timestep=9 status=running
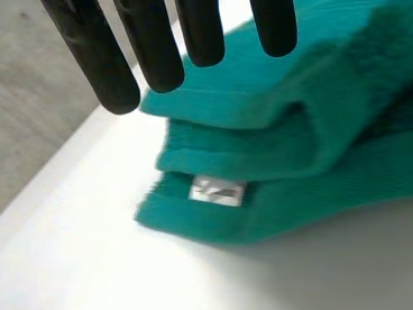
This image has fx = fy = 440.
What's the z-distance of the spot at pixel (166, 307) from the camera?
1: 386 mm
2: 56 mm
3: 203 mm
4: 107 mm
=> 3
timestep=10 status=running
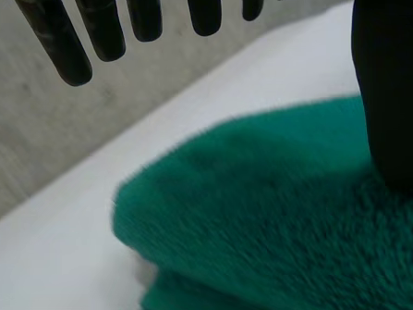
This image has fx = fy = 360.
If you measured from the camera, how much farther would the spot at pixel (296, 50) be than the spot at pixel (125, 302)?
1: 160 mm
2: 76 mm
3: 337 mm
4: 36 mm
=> 3
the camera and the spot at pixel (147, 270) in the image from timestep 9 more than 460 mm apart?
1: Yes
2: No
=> 2
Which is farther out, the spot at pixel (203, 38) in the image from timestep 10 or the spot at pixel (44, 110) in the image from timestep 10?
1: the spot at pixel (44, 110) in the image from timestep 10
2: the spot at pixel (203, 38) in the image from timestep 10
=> 2
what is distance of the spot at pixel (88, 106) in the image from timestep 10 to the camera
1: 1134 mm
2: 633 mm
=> 2
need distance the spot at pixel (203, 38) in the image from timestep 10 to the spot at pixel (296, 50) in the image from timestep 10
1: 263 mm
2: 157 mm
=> 1
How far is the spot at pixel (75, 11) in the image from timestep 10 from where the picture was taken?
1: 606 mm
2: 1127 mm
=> 1
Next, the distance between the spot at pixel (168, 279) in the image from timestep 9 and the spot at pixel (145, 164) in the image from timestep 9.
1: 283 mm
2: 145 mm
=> 2
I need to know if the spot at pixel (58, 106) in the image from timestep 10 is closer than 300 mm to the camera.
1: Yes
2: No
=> 2
